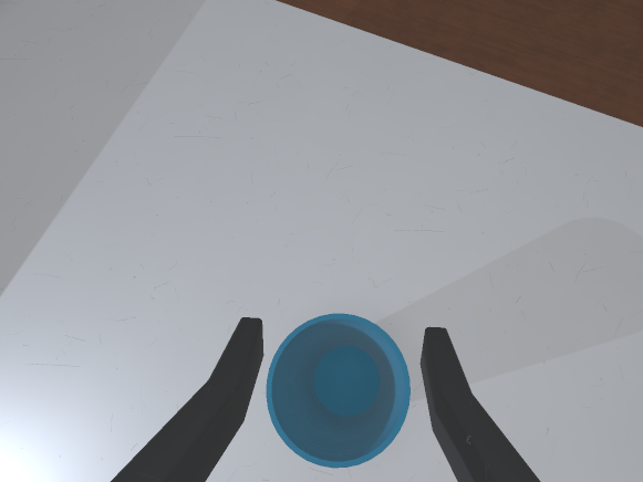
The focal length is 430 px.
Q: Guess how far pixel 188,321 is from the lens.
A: Somewhere near 13.9 inches.
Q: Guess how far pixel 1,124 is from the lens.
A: Somewhere near 16.7 inches.
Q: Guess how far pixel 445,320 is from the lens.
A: Somewhere near 13.0 inches.
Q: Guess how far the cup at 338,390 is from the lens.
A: Somewhere near 12.7 inches.
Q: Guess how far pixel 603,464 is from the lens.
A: Somewhere near 11.6 inches.
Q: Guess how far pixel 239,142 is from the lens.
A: Somewhere near 15.5 inches.
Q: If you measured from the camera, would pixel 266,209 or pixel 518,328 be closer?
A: Going with pixel 518,328.
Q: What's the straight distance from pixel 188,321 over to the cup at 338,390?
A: Looks like 5.1 inches.
